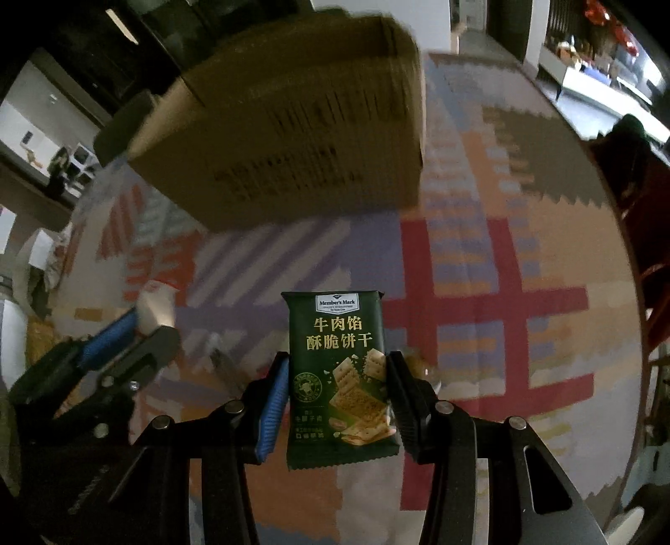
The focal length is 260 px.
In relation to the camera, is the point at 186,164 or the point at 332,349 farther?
the point at 186,164

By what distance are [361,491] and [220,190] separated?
29.1 cm

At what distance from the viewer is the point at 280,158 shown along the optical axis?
0.548ft

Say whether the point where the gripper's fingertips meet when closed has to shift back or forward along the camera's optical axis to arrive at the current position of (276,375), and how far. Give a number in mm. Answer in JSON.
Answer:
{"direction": "back", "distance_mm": 30}

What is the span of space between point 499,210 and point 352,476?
0.283m

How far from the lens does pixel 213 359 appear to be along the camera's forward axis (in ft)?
0.722

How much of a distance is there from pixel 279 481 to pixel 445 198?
1.040 feet

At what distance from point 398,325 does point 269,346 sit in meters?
0.117

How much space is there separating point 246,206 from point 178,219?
167mm

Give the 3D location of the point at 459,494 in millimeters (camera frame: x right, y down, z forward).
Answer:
(28, 48, 41)

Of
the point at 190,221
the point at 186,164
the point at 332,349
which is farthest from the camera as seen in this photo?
the point at 190,221

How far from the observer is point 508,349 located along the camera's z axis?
0.180m

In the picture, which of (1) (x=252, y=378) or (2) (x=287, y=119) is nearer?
(2) (x=287, y=119)

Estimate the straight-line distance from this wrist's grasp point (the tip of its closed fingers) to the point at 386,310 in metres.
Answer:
0.095

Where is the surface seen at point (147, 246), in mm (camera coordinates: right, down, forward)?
(-297, -66, 316)

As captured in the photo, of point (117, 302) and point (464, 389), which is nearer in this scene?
point (464, 389)

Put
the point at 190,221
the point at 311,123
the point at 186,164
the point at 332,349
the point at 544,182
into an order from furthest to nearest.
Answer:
1. the point at 190,221
2. the point at 544,182
3. the point at 186,164
4. the point at 311,123
5. the point at 332,349

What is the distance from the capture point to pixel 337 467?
18.4 centimetres

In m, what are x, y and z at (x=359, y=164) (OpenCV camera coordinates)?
(0.015, -0.091, 0.174)

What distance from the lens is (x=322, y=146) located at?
0.516 feet

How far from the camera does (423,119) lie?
138mm

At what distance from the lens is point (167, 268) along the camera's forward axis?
0.289 meters

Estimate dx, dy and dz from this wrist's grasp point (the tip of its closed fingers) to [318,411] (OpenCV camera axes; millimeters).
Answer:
(-10, 17, -26)

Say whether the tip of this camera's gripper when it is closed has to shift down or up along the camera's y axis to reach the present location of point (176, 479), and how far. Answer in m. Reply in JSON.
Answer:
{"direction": "down", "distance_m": 0.018}

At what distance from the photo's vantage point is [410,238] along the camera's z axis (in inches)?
8.88

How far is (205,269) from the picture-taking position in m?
0.270

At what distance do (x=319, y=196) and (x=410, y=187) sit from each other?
0.259ft
